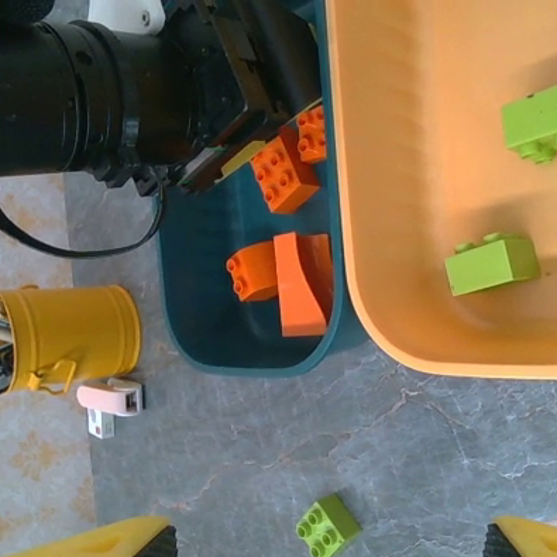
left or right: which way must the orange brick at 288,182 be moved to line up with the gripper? right
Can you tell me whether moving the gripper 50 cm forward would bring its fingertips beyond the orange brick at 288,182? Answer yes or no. yes
